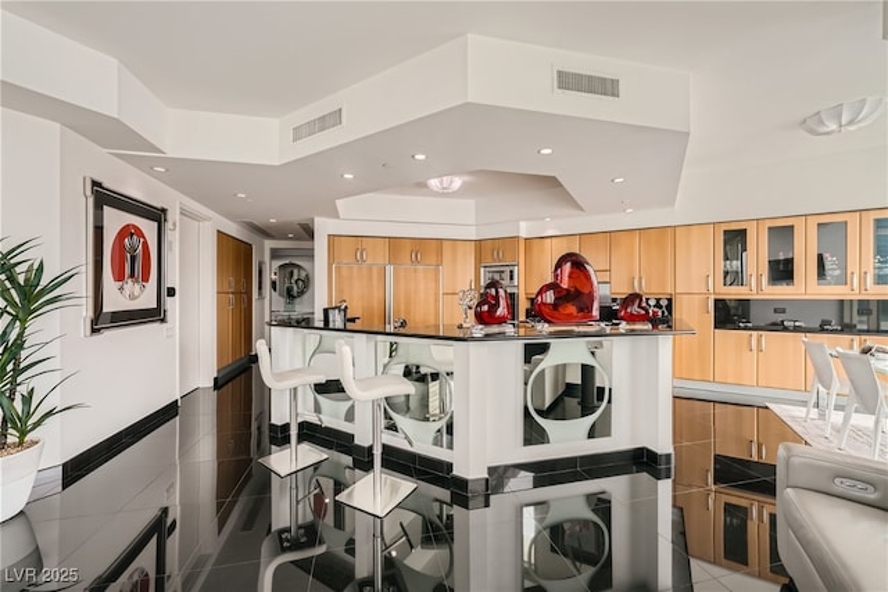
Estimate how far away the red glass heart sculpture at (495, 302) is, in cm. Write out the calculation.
Endpoints: (493, 279), (493, 325)
Physical size ≈ 33.7 cm
Apparent size = 325 − 279 = 46 px
Focal length ≈ 430 px
Depth = focal length × physical size / apparent size = 430 × 33.7 / 46 = 315.0 cm
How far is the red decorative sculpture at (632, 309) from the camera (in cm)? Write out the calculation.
Endpoints: (617, 312), (651, 312)
Physical size ≈ 26.2 cm
Apparent size = 651 − 617 = 34 px
Depth = focal length × physical size / apparent size = 430 × 26.2 / 34 = 331.4 cm
